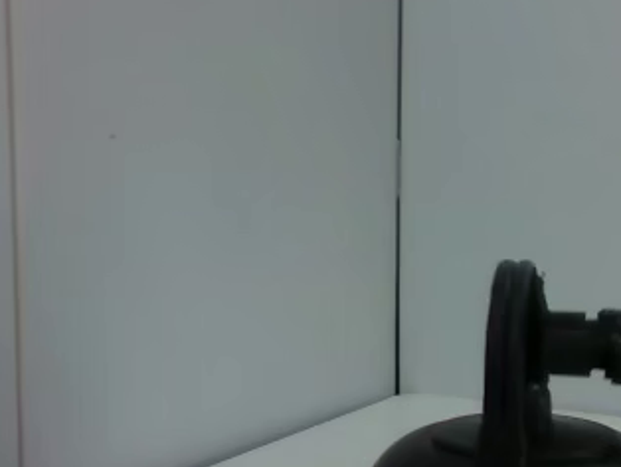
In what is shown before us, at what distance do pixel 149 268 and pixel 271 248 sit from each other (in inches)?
5.01

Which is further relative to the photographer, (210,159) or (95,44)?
(210,159)

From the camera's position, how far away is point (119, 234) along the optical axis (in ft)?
2.288

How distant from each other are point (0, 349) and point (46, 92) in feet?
0.460

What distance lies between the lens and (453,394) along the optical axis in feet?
3.158

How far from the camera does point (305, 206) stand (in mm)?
856

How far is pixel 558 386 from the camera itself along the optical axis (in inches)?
36.61

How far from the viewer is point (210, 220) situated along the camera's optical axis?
76.8 centimetres

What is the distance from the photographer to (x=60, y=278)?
0.659m

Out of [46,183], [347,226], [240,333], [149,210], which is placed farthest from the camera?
[347,226]

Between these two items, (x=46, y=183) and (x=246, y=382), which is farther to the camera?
(x=246, y=382)

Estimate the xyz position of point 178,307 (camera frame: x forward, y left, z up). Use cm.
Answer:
(74.5, 8.2, -4.6)

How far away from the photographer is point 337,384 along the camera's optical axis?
90.5 cm

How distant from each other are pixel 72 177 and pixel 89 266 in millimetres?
53

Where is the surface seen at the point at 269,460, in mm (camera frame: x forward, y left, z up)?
(786, 26, -149)

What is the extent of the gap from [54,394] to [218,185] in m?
0.185

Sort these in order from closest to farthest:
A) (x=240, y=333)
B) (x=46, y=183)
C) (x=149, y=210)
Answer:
1. (x=46, y=183)
2. (x=149, y=210)
3. (x=240, y=333)

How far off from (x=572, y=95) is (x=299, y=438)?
317 mm

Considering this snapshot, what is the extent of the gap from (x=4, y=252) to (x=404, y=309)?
0.427m

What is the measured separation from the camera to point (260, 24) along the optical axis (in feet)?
2.625

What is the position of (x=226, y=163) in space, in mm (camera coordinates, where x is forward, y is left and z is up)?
(779, 54, 46)

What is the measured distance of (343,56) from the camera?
889 mm

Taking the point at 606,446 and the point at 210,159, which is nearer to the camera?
the point at 606,446
